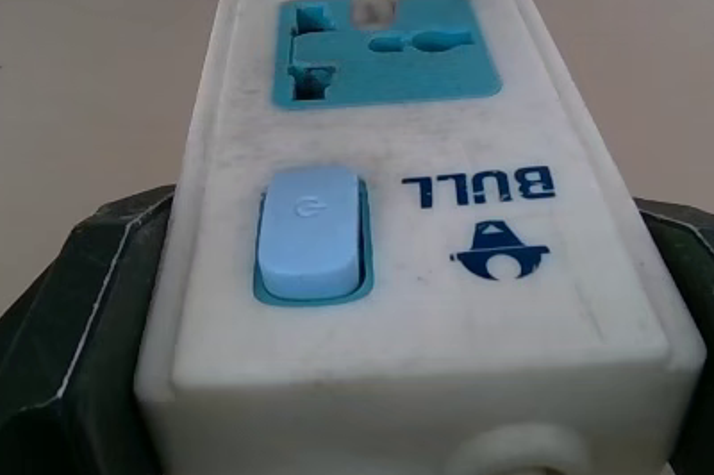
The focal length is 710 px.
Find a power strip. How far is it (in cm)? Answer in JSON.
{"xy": [498, 333], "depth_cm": 6.8}
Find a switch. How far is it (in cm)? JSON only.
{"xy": [307, 252], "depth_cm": 7.2}
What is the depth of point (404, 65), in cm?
10.4
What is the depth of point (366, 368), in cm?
6.6
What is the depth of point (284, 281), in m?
0.071
